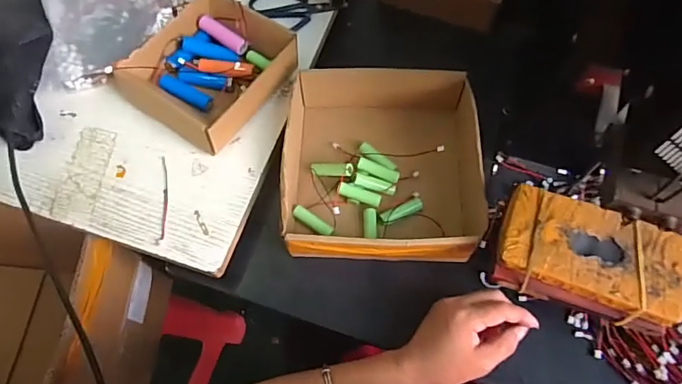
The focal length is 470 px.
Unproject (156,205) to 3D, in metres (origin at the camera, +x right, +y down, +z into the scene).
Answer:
(-0.200, 0.015, 0.503)

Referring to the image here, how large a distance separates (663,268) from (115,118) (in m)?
0.58

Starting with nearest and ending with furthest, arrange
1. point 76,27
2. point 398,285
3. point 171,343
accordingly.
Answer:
point 398,285 → point 76,27 → point 171,343

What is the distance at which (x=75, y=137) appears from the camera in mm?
539

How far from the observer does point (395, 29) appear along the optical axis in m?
0.72

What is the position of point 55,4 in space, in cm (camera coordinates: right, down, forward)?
(-34.0, -22.2, 55.2)

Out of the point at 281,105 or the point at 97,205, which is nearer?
the point at 97,205

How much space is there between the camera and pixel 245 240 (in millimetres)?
518

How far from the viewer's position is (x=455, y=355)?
0.41 metres

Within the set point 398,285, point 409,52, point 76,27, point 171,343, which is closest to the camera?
point 398,285

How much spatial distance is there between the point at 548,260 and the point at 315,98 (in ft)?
1.04

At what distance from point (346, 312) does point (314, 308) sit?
0.03m

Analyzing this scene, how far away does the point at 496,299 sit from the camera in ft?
1.40

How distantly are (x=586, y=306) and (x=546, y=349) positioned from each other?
0.267 ft

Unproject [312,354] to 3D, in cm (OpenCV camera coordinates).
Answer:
(-7.5, 41.5, 119.9)

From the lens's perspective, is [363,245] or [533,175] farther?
[533,175]

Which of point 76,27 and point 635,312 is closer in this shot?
point 635,312

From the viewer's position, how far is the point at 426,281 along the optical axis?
0.50 meters

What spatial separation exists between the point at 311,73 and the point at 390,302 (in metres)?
0.28

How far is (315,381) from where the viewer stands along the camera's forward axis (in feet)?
1.43

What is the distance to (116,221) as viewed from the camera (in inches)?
19.46

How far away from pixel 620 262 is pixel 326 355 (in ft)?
2.97

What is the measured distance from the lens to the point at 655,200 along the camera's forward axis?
330mm
